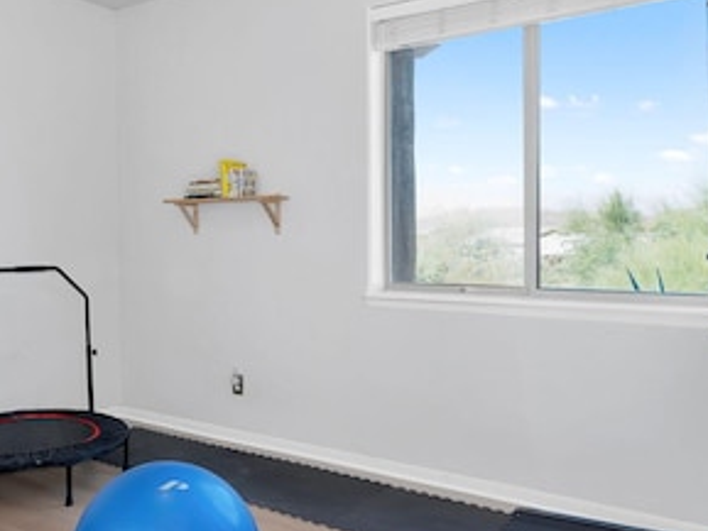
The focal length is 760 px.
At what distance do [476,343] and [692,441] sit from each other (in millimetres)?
911

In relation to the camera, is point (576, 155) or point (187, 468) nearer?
point (187, 468)

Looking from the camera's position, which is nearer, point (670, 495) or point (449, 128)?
point (670, 495)

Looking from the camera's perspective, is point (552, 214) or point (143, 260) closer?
point (552, 214)

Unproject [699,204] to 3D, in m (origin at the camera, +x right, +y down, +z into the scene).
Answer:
(1.35, -0.25, 3.32)

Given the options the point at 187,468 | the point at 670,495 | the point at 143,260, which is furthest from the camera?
the point at 143,260

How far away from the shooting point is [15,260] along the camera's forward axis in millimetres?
4064

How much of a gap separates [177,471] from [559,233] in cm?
217

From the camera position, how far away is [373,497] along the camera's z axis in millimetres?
3519

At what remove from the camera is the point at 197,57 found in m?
4.38

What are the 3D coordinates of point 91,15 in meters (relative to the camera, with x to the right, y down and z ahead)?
(-1.63, -1.55, 4.51)

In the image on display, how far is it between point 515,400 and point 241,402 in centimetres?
157

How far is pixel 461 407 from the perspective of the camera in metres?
3.66

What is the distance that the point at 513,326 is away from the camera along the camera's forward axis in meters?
3.54

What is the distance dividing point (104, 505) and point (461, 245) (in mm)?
2305

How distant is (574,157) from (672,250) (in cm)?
56

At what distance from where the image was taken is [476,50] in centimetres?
378

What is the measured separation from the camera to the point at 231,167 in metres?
4.14

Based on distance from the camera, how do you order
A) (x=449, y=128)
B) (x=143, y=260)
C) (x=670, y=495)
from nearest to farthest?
(x=670, y=495)
(x=449, y=128)
(x=143, y=260)

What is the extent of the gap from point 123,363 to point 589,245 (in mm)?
2888

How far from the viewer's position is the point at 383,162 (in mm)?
3971

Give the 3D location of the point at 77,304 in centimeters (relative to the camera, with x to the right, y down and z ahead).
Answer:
(-171, 24, 448)

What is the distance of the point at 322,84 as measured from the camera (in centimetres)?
397
